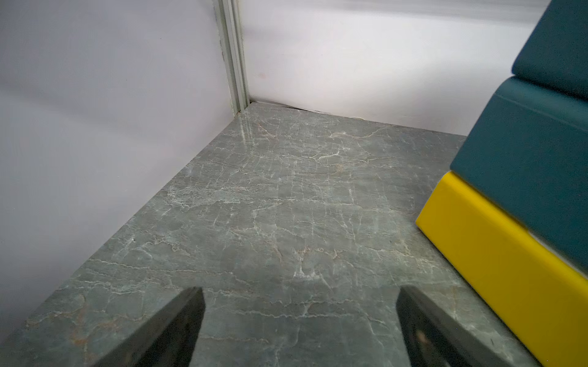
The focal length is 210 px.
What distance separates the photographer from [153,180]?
0.299 meters

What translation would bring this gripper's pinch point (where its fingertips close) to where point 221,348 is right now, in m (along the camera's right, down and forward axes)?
(-0.057, 0.069, 0.061)

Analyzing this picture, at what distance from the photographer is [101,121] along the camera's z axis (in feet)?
0.740

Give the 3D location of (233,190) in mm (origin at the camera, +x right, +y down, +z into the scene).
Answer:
(-83, 12, 273)

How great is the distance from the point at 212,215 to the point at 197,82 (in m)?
0.233

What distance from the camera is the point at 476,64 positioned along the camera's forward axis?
1.097 feet

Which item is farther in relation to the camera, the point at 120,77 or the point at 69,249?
the point at 120,77

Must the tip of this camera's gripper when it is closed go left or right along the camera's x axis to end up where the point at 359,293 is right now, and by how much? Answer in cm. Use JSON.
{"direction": "right", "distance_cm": 5.6}

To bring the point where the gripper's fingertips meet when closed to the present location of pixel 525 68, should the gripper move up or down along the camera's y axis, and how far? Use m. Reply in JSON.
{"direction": "up", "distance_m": 0.113}

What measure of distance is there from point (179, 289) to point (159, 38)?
0.293m

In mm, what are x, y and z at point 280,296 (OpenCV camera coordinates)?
(-15, 96, 183)

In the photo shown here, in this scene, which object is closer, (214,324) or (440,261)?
(214,324)

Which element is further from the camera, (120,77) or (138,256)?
(120,77)

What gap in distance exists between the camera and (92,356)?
153 millimetres

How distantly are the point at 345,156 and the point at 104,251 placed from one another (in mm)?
316

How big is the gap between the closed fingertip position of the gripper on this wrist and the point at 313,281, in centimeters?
10.5

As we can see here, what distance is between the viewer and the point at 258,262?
204mm

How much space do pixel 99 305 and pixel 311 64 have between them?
0.432 m

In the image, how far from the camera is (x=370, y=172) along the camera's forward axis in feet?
0.985

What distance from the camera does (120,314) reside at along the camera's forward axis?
6.77 inches

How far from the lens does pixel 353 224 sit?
0.236 m

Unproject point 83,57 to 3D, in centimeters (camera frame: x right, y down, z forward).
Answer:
(-20.9, -11.4, 20.2)

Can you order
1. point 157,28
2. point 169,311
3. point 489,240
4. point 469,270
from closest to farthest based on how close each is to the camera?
1. point 169,311
2. point 489,240
3. point 469,270
4. point 157,28

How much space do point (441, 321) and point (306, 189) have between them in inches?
8.27

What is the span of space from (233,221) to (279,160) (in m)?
0.118

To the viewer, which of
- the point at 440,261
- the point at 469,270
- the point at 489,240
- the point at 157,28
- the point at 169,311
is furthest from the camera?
the point at 157,28

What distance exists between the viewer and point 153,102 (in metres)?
0.280
